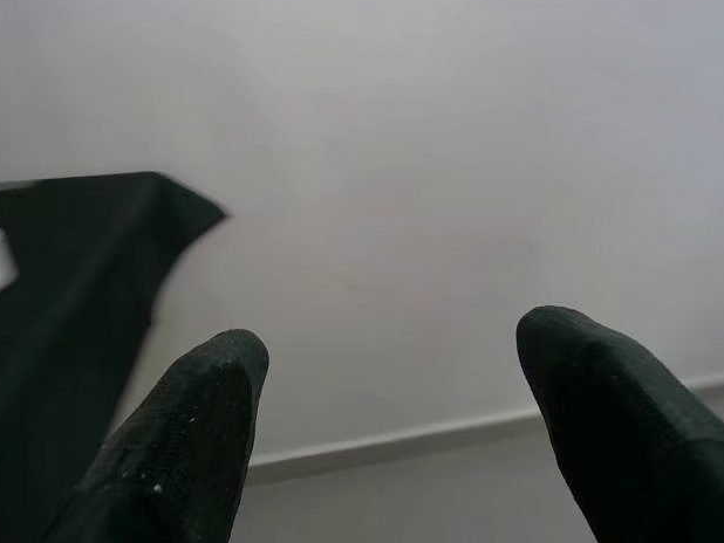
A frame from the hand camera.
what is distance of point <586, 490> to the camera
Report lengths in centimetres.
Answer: 7.5 cm
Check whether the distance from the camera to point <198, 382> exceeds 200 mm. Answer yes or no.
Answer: No
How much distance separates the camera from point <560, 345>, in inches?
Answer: 3.3 in
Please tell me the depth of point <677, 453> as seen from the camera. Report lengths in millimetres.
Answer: 58 mm
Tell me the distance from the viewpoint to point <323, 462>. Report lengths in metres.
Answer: 0.881 m
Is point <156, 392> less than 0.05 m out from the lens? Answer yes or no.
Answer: No
